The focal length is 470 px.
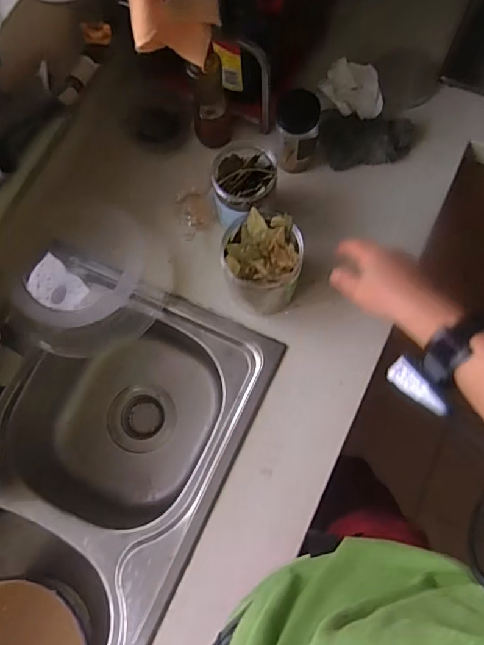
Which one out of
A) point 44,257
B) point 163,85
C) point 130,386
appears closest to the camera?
point 44,257

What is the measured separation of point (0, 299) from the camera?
657mm

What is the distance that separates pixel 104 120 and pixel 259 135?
0.782 feet

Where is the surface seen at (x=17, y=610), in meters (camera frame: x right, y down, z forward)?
(-0.334, 0.428, 0.702)

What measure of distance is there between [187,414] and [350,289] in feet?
1.28

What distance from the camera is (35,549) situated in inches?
30.46

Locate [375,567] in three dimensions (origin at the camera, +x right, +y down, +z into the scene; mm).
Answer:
(109, 200, 384)

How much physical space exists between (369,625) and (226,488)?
36.4 centimetres

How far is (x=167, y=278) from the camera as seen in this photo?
675mm

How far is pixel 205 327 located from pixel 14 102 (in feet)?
1.15

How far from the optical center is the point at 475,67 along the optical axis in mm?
846

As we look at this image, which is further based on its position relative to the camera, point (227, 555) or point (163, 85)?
point (163, 85)

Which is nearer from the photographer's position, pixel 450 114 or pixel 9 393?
pixel 9 393

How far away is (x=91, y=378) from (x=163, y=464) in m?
0.19

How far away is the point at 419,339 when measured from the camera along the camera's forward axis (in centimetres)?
45.3

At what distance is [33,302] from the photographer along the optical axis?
604 mm

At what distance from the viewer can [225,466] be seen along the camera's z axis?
607 millimetres

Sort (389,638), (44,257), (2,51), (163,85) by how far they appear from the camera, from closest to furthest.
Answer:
(389,638), (2,51), (44,257), (163,85)

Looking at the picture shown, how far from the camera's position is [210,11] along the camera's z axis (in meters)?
0.51

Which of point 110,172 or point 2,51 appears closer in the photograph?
point 2,51

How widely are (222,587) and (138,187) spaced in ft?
1.82

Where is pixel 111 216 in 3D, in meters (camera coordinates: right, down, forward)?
(-0.189, -0.153, 0.684)

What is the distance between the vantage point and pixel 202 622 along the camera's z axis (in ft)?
1.86
